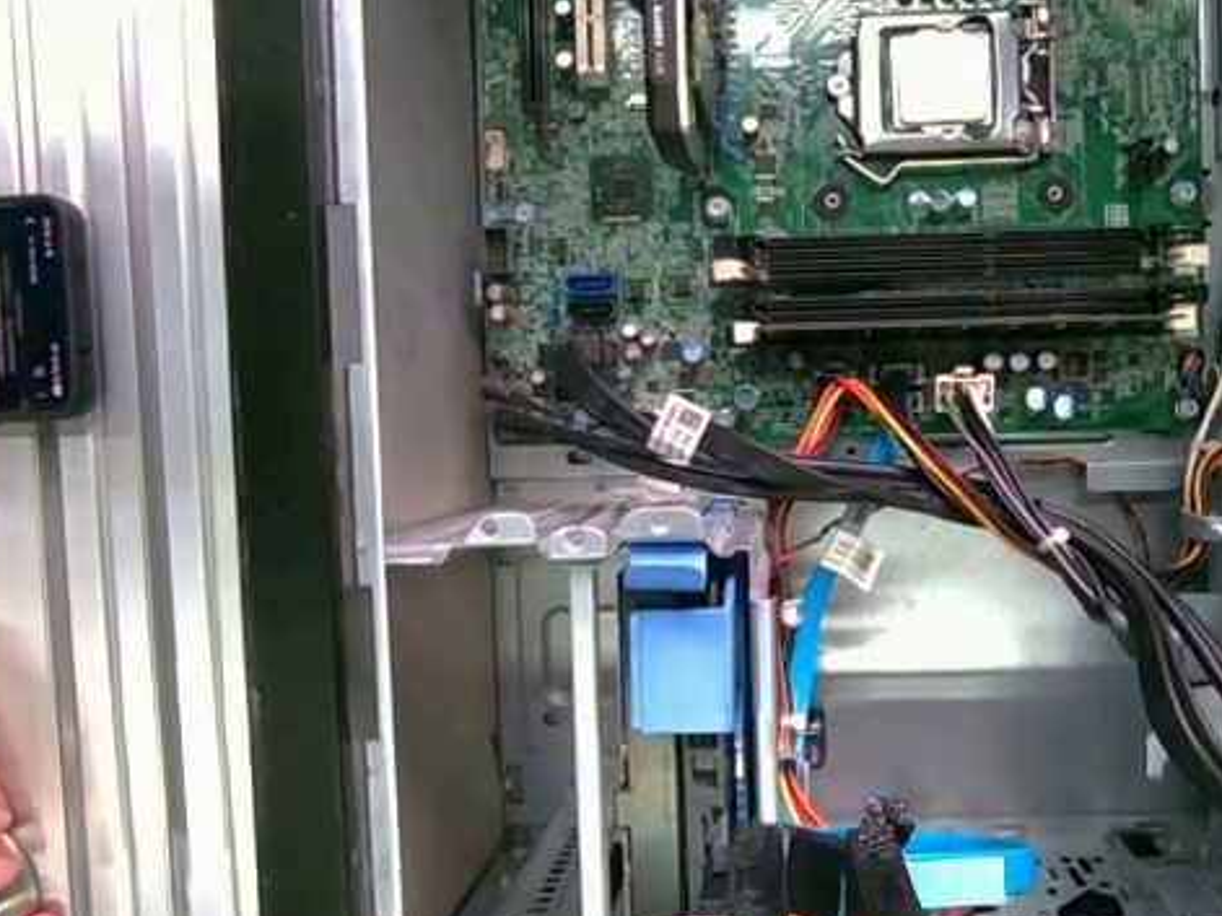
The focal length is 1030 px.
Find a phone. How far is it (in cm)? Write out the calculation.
Position in the image: (9, 310)
Opposite edges: (10, 198), (10, 421)
Size in the image = 421 - 198 = 223 px
Actual size ≈ 7.9 cm
Distance from the camera = focal length · actual size / size in the image = 1030 · 7.9 / 223 = 36.5 cm
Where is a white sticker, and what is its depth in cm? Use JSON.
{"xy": [683, 421], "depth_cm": 28.0}
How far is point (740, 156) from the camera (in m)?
0.35
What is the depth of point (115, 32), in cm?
37.2
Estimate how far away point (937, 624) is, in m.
0.37
